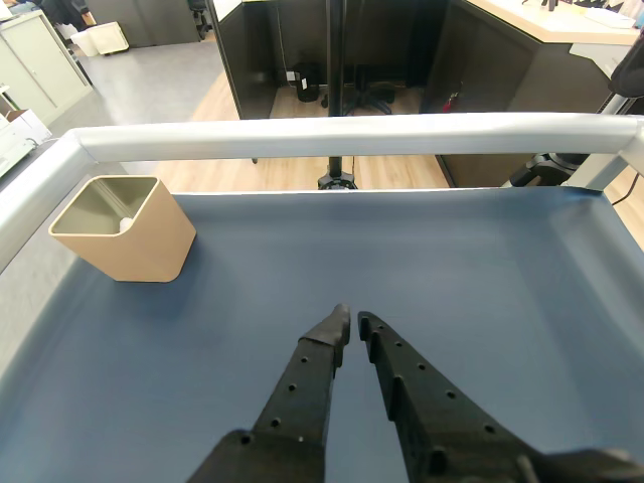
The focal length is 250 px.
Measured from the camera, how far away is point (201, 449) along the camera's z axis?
21.5 centimetres

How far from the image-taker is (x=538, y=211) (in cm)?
33.5

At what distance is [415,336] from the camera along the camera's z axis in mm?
257

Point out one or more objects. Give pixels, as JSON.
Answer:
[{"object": "pale metal rail", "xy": [352, 136]}, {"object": "box", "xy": [142, 252]}]
